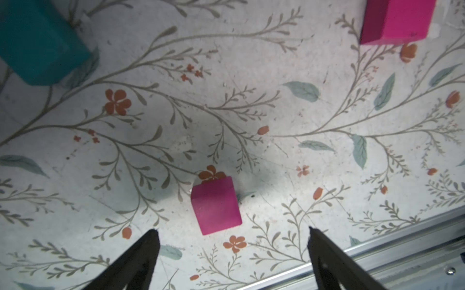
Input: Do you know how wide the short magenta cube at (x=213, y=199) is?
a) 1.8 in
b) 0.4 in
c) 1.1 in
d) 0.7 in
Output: c) 1.1 in
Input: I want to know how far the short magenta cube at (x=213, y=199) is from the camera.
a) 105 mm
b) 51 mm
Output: a) 105 mm
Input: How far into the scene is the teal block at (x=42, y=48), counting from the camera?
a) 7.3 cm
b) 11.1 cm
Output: a) 7.3 cm
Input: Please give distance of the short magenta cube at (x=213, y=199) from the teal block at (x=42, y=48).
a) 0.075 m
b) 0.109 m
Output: b) 0.109 m
